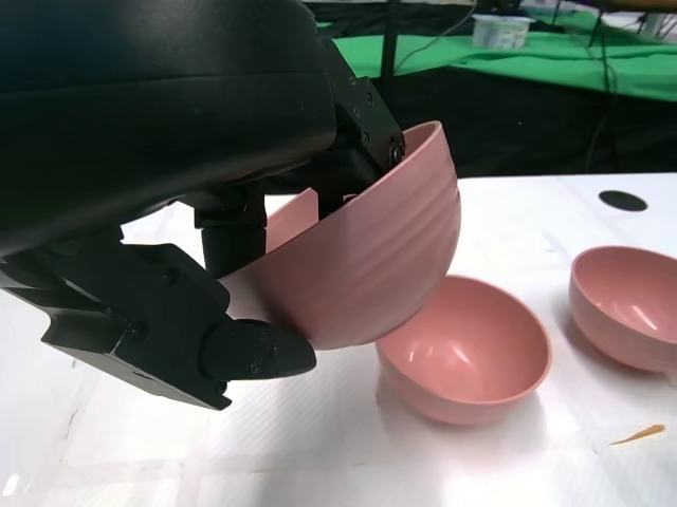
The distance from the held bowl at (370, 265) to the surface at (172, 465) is 21.4 cm.
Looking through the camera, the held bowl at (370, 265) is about 12.6 cm away.
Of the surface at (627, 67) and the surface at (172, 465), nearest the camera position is the surface at (172, 465).
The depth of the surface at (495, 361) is 31.6 cm.
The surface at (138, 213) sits 6.8 cm from the camera.
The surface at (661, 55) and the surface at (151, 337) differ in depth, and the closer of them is the surface at (151, 337).
